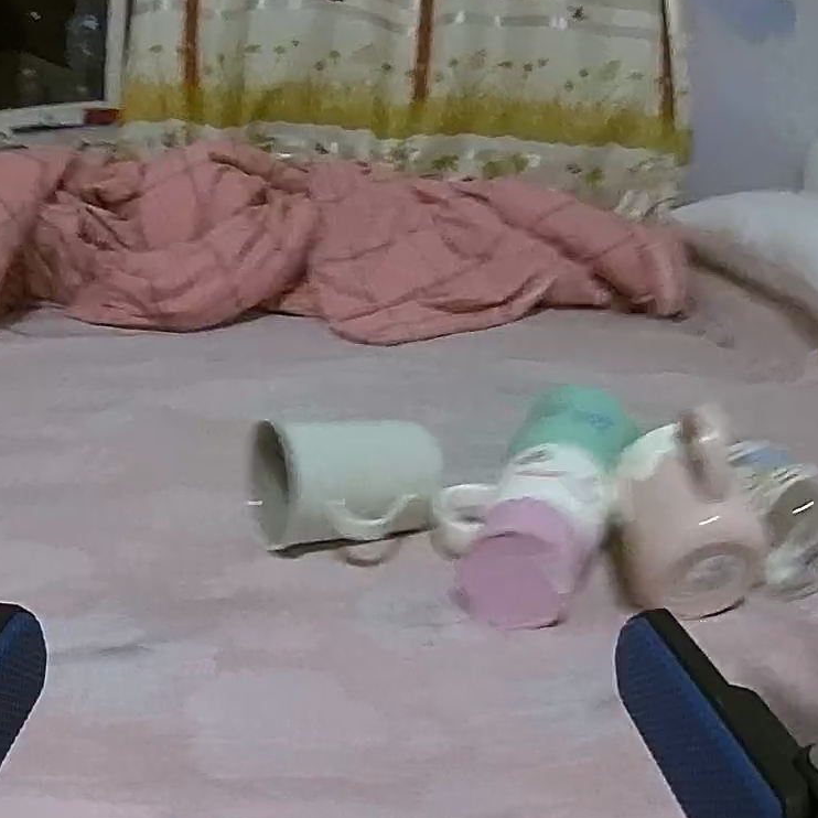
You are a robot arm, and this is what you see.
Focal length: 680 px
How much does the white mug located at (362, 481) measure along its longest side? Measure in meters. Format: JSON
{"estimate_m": 0.125}
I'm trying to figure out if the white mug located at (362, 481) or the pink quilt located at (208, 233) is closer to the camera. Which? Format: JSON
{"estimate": "white mug"}
